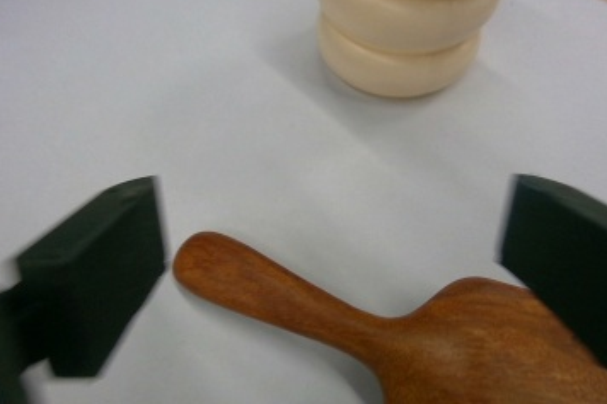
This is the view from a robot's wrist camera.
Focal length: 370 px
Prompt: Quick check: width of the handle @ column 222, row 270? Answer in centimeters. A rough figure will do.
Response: 2

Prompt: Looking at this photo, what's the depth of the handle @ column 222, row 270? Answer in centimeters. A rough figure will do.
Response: 16

